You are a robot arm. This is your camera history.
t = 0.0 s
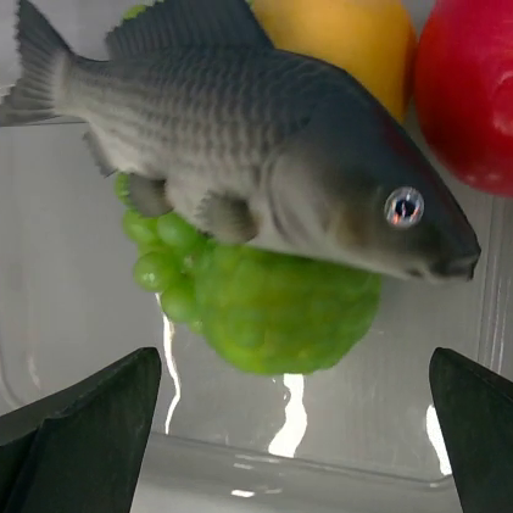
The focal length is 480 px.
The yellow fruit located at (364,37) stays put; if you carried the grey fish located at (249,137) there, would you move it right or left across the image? Right
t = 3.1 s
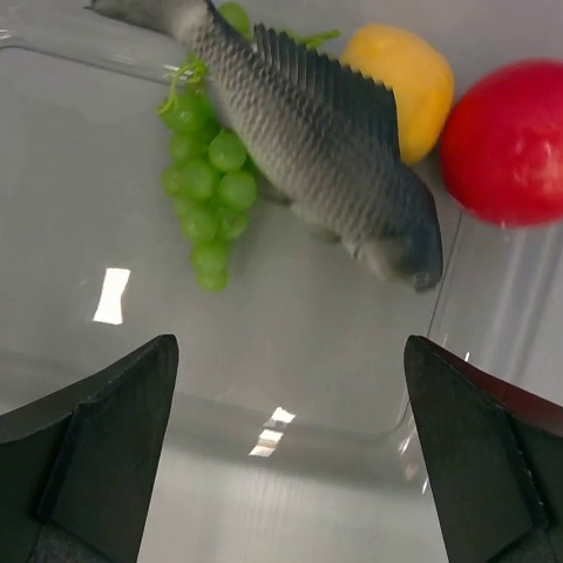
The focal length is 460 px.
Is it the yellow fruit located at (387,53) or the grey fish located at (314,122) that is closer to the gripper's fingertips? The grey fish
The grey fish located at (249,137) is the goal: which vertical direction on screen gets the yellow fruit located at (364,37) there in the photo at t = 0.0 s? Down
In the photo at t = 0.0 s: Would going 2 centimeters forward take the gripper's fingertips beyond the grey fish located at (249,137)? No
